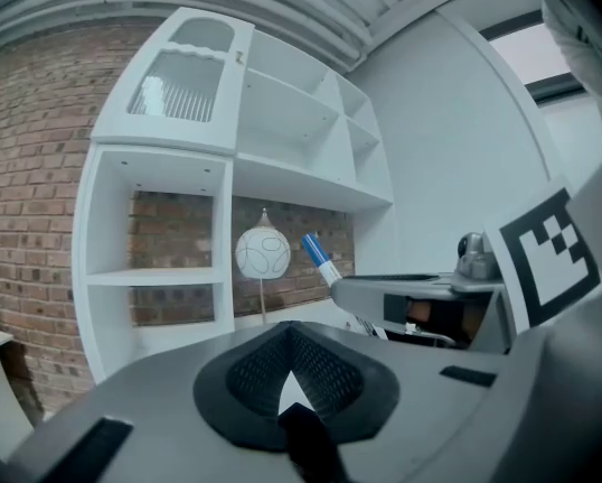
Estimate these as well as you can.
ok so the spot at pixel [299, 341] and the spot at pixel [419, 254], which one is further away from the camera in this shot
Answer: spot at pixel [419, 254]
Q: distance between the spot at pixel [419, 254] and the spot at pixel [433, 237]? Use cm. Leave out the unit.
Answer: 9.5
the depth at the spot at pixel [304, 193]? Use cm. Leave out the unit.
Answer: 58.1
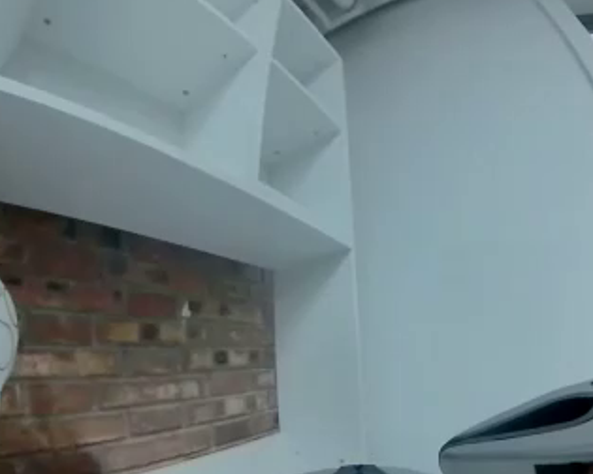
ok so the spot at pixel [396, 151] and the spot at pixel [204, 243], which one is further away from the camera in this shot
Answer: spot at pixel [396, 151]
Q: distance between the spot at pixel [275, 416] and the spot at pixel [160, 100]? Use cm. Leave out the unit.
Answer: 83.2
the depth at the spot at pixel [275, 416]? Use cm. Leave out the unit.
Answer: 68.4
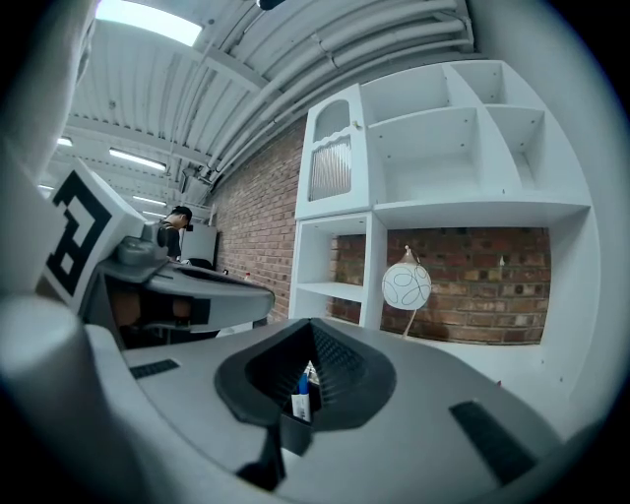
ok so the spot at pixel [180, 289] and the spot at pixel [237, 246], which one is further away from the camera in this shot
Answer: spot at pixel [237, 246]
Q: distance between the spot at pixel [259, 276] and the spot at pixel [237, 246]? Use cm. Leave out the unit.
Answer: 62.5
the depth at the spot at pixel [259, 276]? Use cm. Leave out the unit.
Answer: 126.4
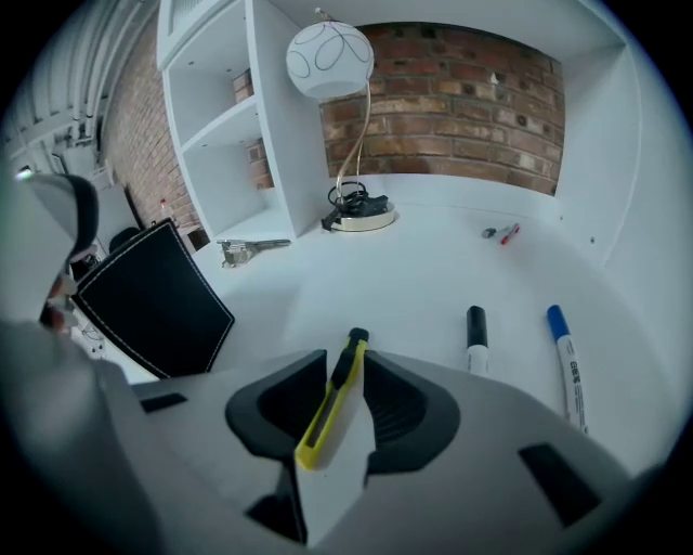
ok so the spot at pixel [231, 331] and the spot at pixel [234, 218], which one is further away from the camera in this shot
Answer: spot at pixel [234, 218]
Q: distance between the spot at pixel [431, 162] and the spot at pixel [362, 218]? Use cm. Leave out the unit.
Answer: 32.9
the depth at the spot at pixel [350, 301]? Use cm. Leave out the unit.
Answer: 16.3
